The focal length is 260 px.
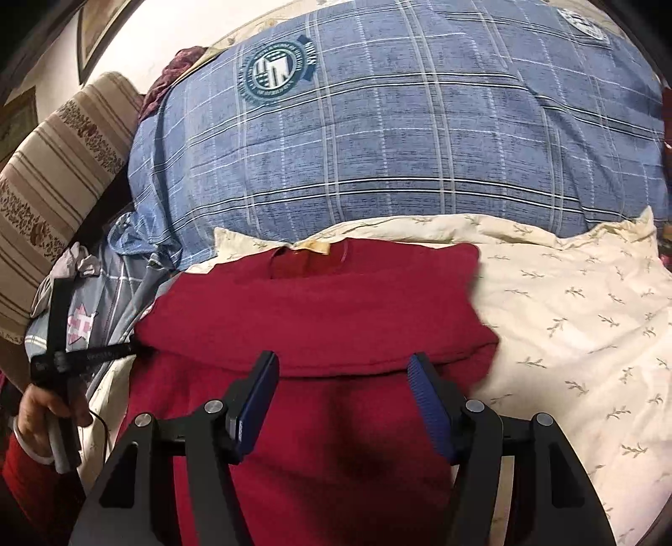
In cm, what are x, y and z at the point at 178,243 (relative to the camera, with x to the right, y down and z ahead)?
(-37.0, -10.0, 50.1)

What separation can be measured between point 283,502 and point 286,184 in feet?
1.259

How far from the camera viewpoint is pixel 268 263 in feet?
1.098

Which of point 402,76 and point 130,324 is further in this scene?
point 130,324

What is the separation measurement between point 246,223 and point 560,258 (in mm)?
464

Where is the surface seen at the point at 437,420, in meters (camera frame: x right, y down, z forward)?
(0.033, 0.045, 0.076)

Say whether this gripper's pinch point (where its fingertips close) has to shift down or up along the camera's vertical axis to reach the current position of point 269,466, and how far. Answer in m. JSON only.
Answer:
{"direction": "down", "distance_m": 0.074}

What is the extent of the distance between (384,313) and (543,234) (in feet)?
0.809

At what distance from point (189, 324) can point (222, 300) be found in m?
0.046

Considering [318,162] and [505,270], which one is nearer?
[505,270]

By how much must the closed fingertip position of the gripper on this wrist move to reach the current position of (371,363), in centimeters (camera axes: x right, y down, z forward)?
(1.8, 1.1, 2.7)

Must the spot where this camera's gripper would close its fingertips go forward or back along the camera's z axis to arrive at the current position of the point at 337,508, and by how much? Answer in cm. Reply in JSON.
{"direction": "back", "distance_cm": 2.8}

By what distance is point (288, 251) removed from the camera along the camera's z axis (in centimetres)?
35.4

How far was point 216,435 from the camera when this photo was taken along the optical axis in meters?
0.062

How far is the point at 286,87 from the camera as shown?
0.311m

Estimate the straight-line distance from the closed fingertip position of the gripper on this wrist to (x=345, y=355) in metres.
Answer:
0.039

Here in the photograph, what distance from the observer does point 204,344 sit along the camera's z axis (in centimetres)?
21.4

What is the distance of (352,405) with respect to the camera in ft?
0.487

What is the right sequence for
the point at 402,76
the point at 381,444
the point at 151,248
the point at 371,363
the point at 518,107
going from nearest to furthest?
the point at 381,444, the point at 371,363, the point at 518,107, the point at 402,76, the point at 151,248

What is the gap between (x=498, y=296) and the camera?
20.4 centimetres

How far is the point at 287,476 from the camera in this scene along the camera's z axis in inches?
4.75

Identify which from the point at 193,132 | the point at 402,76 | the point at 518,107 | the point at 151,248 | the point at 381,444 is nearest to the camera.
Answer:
the point at 381,444

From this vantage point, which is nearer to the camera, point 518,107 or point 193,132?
point 518,107

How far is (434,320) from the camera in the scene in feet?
0.535

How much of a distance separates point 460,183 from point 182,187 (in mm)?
519

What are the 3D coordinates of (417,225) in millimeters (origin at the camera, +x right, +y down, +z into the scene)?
(99, -80, 317)

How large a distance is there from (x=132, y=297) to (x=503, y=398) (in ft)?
1.880
